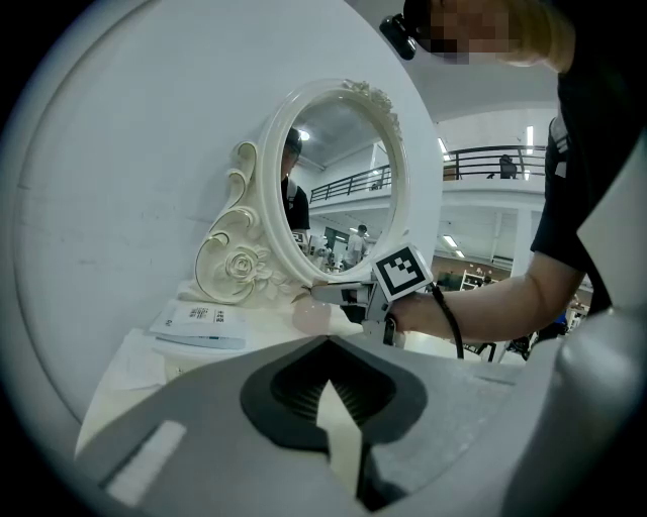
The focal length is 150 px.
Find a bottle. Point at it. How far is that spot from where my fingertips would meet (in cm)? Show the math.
Where the fingertips would meet: at (335, 329), depth ≈ 11.0 cm
Bottle: at (311, 314), depth ≈ 27.3 cm
Forward = object depth − fingertip depth = 27.3 − 11.0 = 16.3 cm
Right of the fingertips ≈ -3.2 cm
Down from the fingertips ≈ 4.9 cm
Total distance = √(forward² + right² + down²) = √(16.3² + (-3.2)² + 4.9²) = 17.3 cm
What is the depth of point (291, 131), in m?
0.29
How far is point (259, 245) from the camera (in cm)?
28.4
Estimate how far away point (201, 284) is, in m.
0.23
